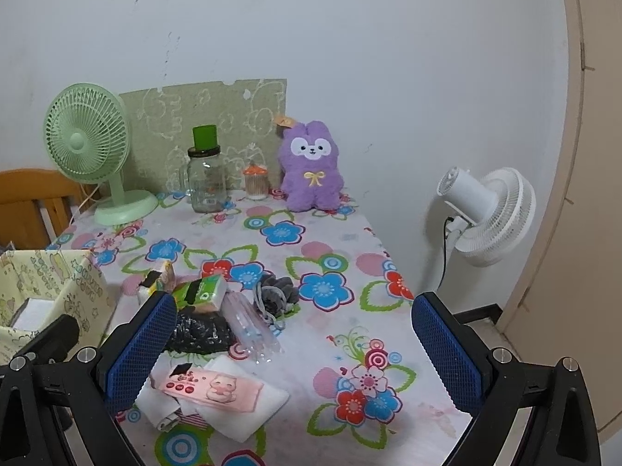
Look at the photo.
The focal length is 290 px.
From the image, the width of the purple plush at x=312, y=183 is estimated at 12.1 centimetres.
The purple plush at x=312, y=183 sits 59.8 centimetres from the camera.
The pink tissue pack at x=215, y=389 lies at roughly 21.2 centimetres from the camera.
